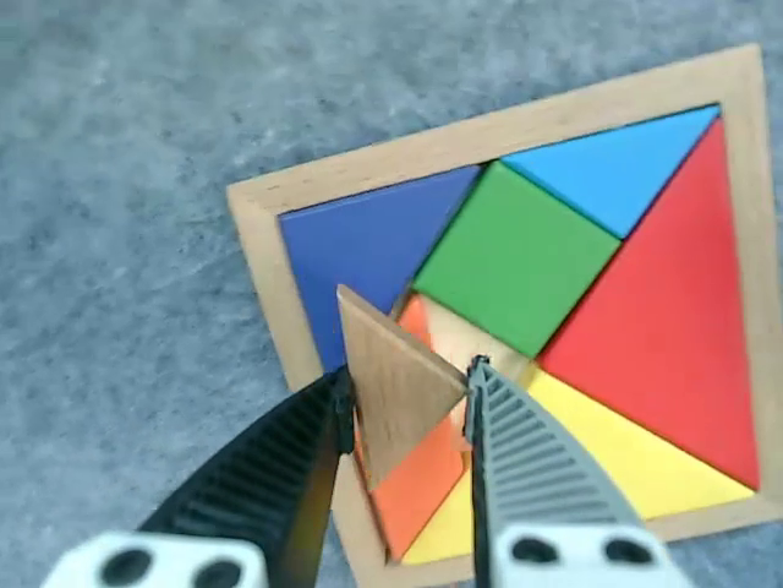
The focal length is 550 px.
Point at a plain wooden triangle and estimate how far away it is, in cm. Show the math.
Position in the image: (393, 391)
Endpoints: (355, 387), (457, 369)
Apparent span = sqrt((457 - 355)**2 + (387 - 369)**2) = 104 px
Physical span ~ 2.3 cm
Distance = focal length * physical span / apparent span = 550 * 2.3 / 104 = 12.2 cm
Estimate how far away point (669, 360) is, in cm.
13.4
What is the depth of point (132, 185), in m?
0.138
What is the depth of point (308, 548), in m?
0.092
